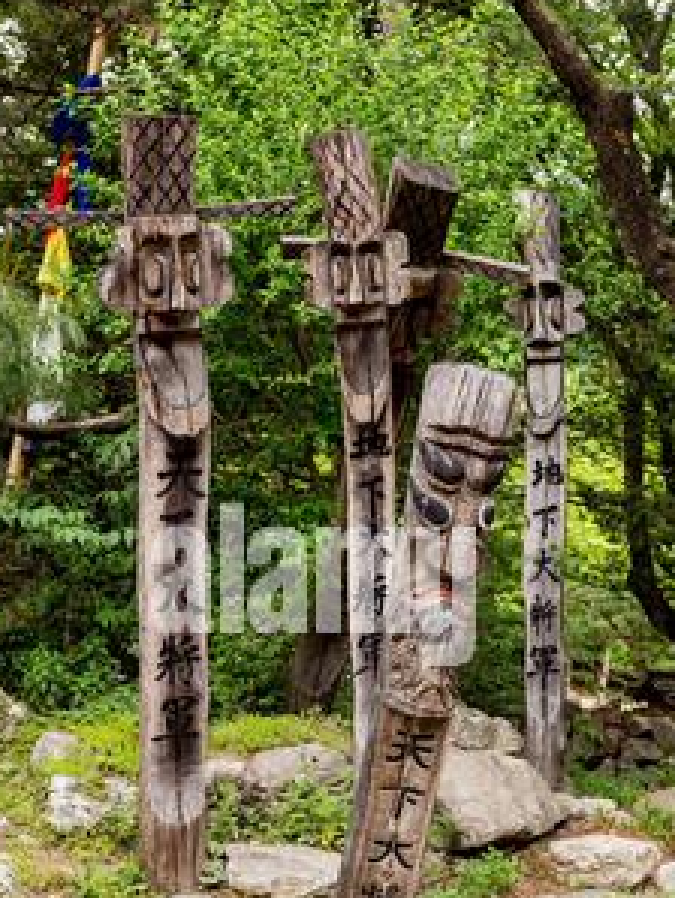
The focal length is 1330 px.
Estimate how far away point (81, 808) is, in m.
6.305
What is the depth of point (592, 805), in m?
7.230
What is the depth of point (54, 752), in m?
7.172
